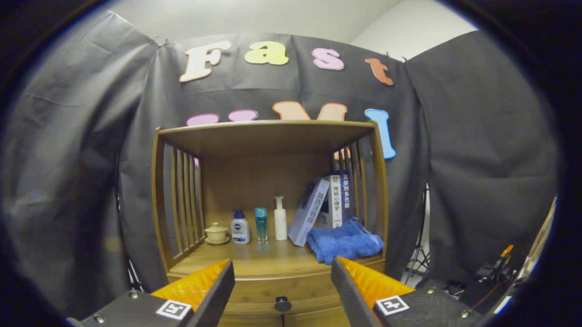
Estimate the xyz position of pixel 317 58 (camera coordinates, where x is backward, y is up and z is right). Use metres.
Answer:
(-1.185, 0.886, 0.194)

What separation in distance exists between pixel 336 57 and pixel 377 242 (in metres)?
1.421

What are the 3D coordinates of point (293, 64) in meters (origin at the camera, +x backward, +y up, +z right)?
(-1.176, 0.812, 0.023)

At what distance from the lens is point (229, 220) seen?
68.5 centimetres

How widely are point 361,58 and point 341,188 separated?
51.25 inches

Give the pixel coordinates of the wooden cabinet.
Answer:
(379, 204)

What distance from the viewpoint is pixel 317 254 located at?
42.0cm

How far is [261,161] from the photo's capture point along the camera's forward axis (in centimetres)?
75.8

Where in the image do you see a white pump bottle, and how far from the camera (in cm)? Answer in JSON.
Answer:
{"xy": [280, 219], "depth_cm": 65.9}

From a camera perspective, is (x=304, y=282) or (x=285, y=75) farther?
(x=285, y=75)

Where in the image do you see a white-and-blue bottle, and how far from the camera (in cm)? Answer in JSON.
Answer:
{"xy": [240, 227], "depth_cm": 60.7}

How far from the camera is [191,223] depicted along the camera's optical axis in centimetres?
56.9

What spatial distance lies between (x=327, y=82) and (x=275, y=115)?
446 millimetres

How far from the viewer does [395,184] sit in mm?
959

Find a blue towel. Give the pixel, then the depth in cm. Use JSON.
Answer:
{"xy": [344, 240], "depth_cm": 44.5}

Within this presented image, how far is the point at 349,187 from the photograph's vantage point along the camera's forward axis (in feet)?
2.010

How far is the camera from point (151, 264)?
0.680 m

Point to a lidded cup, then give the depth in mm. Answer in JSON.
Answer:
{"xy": [216, 233], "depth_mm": 585}

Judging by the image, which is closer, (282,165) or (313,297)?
(313,297)

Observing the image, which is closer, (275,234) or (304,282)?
(304,282)

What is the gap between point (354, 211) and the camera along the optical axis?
59.2cm

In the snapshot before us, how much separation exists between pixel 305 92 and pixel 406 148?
0.720 meters
